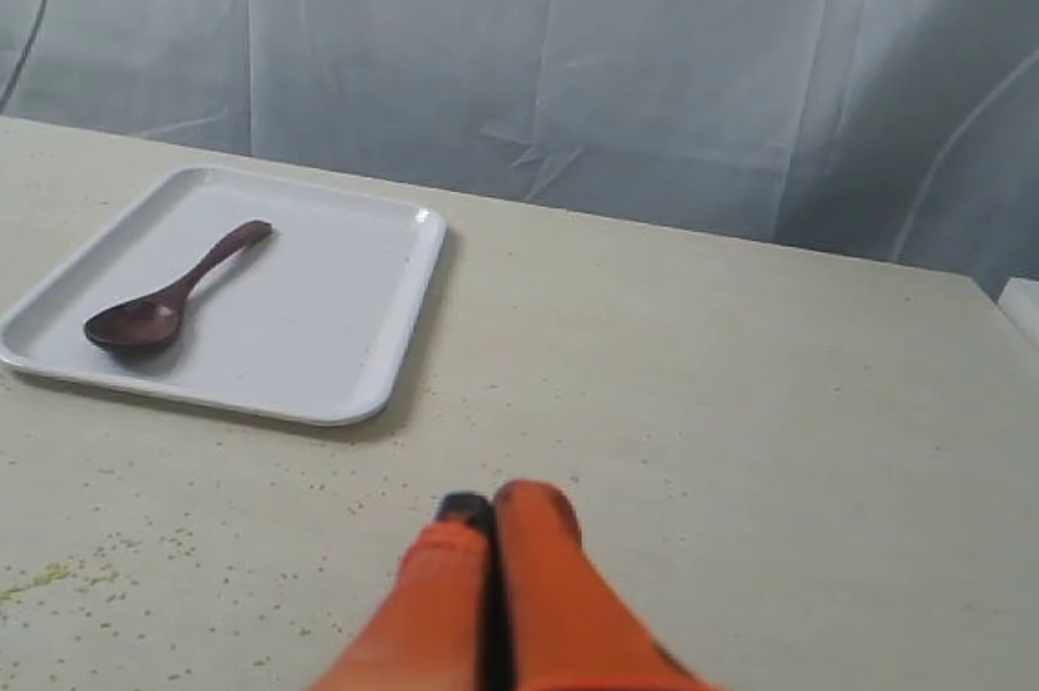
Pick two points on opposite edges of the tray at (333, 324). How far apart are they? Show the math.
True size ≈ 19.5 cm
Edge pixels: (67, 260), (416, 323)
Size in pixels = √((416 − 67)² + (323 − 260)²) = 355 px
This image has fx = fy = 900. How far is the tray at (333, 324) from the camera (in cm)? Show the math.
Depth = focal length × true size ÷ size in pixels = 900 × 19.5 ÷ 355 = 49.4 cm
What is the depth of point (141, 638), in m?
0.314
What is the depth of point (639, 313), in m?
0.567
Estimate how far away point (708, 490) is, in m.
0.429
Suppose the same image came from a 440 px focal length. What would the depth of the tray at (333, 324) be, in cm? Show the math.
Depth = focal length × true size ÷ size in pixels = 440 × 19.5 ÷ 355 = 24.2 cm
